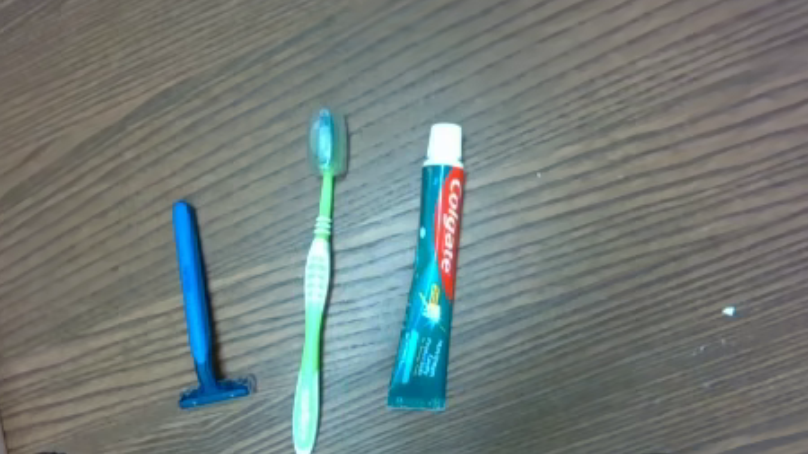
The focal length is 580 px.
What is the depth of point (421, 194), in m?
0.302
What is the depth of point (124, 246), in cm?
34.5
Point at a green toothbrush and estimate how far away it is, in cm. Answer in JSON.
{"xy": [325, 128], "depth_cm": 31.0}
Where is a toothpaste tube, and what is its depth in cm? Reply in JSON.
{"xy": [417, 383], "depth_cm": 29.6}
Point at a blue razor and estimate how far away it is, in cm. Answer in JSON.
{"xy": [214, 392], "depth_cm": 31.9}
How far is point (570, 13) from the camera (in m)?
0.308
